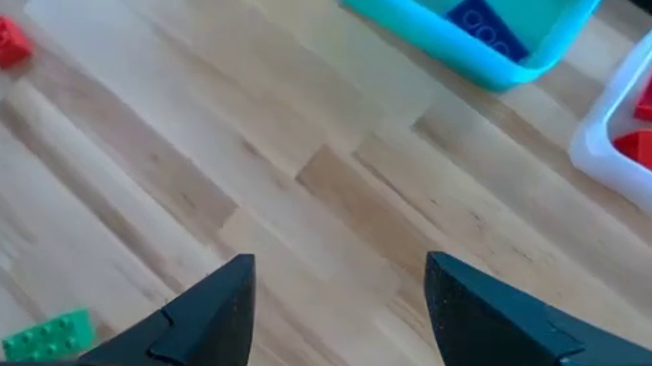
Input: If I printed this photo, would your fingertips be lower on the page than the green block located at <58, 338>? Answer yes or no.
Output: no
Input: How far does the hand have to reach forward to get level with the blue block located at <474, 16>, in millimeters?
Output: 263 millimeters
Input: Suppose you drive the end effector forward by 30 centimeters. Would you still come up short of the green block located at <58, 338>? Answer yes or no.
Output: no
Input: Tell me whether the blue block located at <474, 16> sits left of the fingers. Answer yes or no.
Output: no
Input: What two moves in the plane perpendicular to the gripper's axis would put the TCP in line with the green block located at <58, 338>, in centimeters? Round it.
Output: left by 20 centimeters, then down by 17 centimeters
